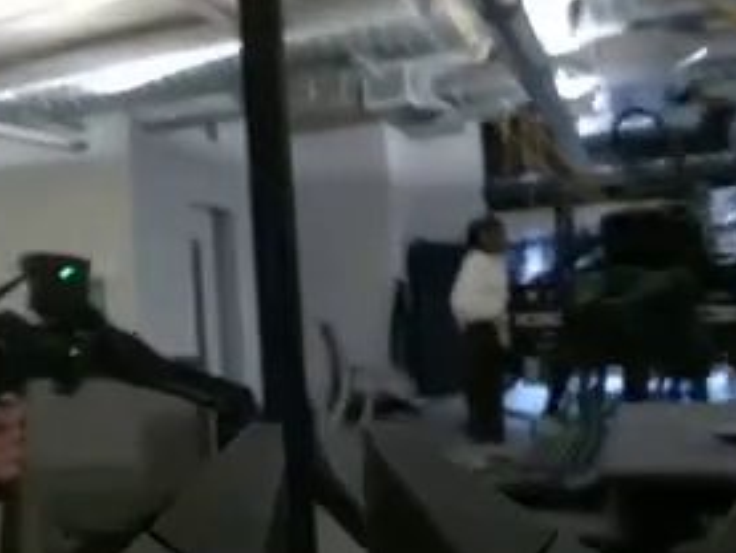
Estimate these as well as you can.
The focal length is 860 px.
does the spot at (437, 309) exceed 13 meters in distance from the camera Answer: no
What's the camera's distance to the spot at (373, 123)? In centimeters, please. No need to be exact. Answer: about 561 centimeters
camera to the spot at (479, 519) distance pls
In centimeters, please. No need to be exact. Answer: about 8 centimeters
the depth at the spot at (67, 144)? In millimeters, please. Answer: about 5621 millimeters
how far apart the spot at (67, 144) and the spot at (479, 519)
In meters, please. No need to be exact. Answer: about 5.97 meters
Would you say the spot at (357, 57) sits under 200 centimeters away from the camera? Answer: no
